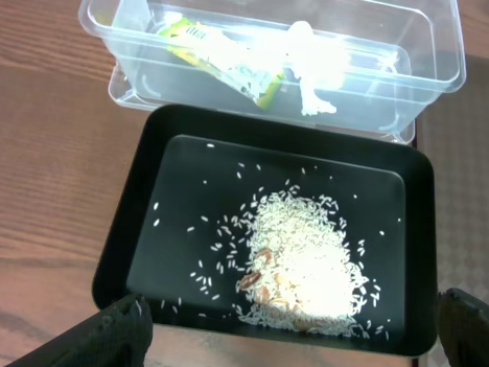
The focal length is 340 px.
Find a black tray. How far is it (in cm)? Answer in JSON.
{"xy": [379, 171], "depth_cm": 35.6}
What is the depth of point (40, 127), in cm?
32.7
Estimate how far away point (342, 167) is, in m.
0.352
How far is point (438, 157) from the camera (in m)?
0.373
